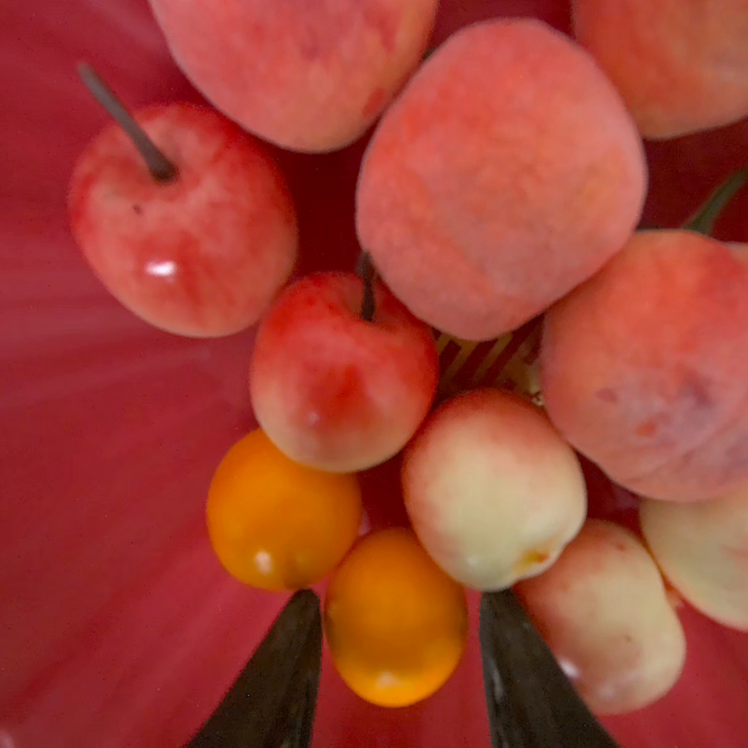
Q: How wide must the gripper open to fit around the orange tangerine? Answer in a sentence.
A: The width of the orange tangerine is 0.026 metres.
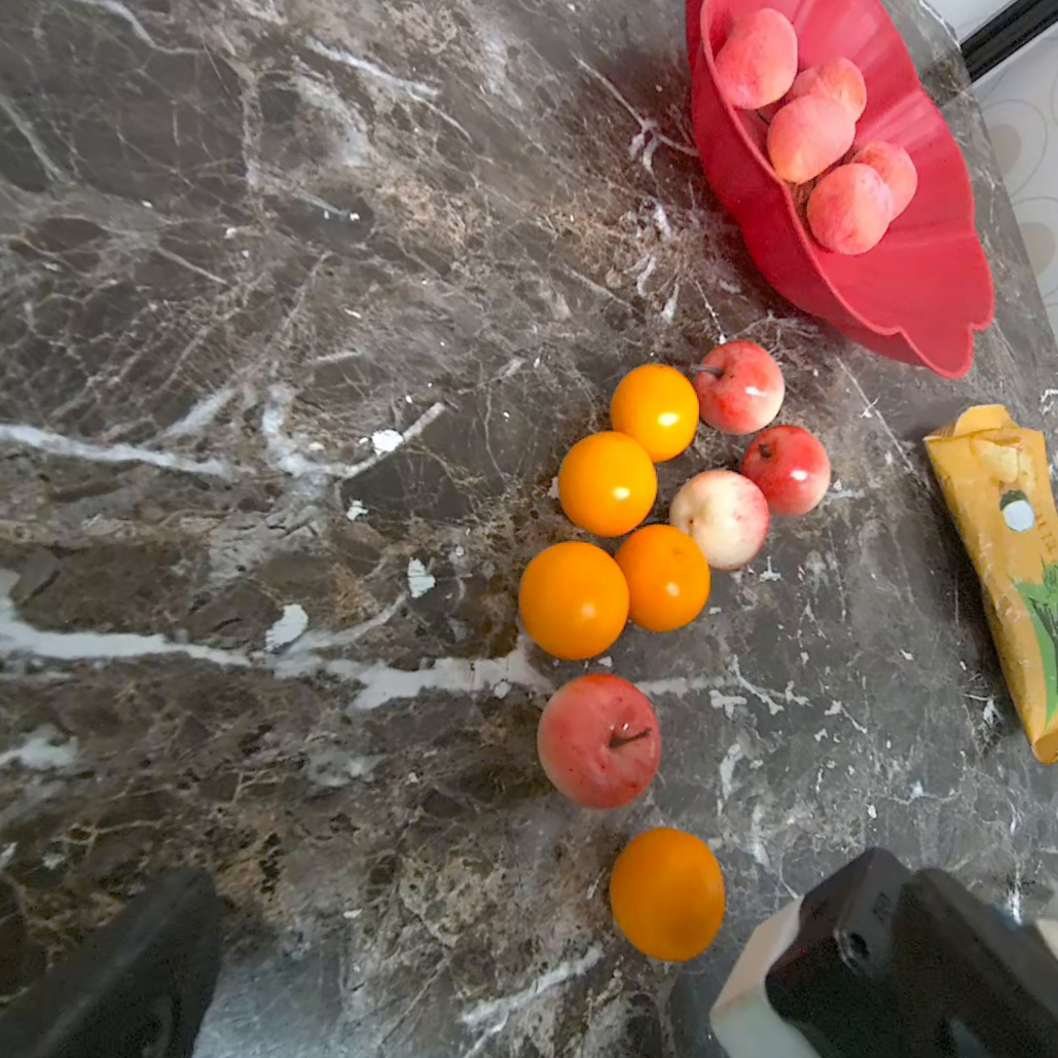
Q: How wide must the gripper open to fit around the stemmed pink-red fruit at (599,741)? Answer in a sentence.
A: The width of the stemmed pink-red fruit at (599,741) is 0.034 metres.
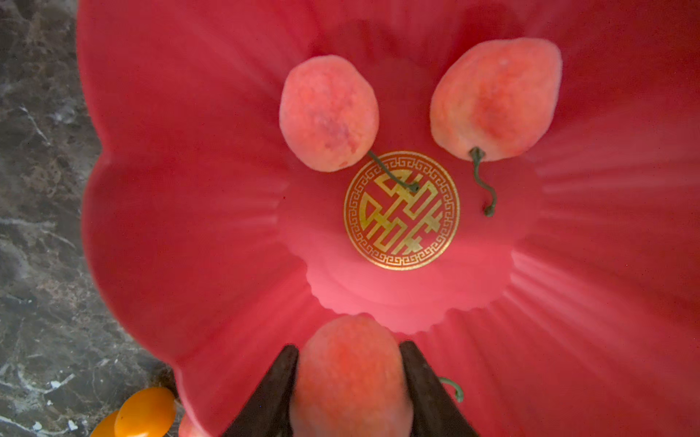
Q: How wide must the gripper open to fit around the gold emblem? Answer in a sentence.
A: The width of the gold emblem is 0.061 metres.
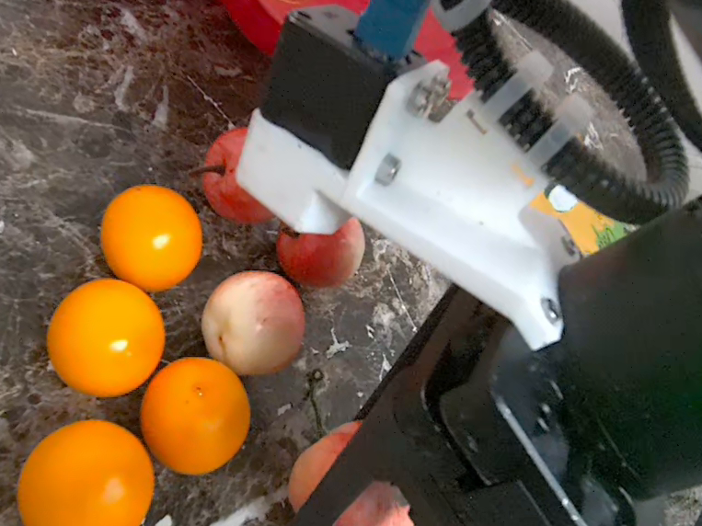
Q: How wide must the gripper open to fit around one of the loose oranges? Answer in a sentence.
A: The width of one of the loose oranges is 0.033 metres.
